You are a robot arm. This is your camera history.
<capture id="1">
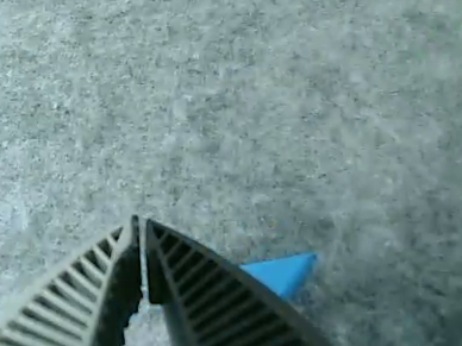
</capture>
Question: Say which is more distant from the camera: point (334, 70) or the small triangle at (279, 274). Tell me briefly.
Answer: Point (334, 70) is deeper.

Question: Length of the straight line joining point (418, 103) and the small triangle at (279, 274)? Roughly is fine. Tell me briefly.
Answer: Approximately 7 cm.

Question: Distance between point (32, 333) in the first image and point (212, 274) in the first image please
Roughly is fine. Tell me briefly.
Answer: My estimate is 3 cm.

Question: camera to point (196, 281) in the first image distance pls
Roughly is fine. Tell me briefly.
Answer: About 11 cm.

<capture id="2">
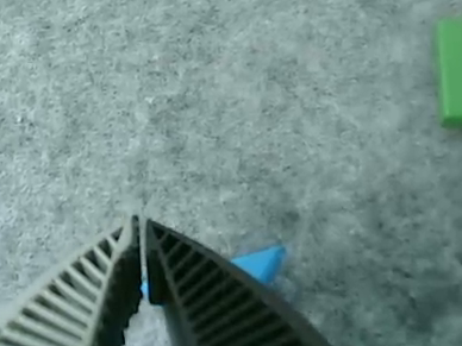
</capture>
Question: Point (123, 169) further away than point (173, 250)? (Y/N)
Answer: Y.

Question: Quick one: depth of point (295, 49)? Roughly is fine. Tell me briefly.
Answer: I'd estimate 19 cm.

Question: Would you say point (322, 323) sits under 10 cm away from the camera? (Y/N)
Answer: N.

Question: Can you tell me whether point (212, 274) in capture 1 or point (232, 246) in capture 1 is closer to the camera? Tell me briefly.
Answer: Point (212, 274) in capture 1 is in front.

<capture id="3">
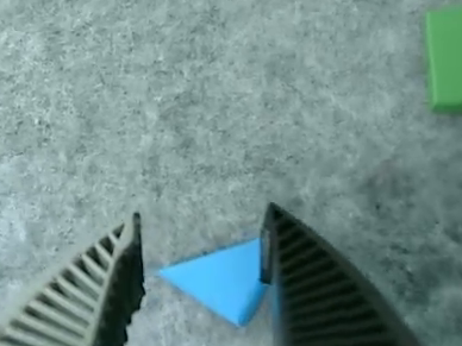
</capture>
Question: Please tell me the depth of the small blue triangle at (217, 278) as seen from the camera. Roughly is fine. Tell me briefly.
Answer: The camera is 18 cm from the small blue triangle at (217, 278).

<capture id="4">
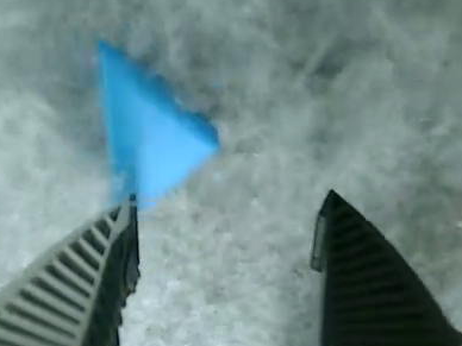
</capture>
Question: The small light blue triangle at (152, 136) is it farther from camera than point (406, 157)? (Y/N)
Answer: N.

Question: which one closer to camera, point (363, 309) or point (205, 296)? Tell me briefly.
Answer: Point (363, 309) is closer.

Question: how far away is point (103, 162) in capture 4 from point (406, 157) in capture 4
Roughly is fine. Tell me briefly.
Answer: About 8 cm, straight-line.

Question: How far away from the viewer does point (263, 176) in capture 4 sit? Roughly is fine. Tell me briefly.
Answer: Point (263, 176) in capture 4 sits about 14 cm away.

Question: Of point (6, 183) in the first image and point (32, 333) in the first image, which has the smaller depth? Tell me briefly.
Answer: Point (32, 333) in the first image is closer.

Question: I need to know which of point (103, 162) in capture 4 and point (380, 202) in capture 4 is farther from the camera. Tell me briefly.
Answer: Point (380, 202) in capture 4 is more distant.

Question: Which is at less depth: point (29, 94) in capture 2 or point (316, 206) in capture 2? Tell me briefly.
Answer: Point (316, 206) in capture 2, I think.

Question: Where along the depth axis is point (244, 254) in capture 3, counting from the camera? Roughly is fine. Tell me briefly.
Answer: I'd say 18 cm.

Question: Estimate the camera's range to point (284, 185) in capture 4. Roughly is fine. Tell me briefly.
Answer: Roughly 14 cm.

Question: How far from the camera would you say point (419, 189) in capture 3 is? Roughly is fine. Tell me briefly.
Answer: Around 18 cm.

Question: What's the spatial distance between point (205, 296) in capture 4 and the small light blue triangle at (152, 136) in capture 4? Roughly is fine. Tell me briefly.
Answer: Estimated: 6 cm.

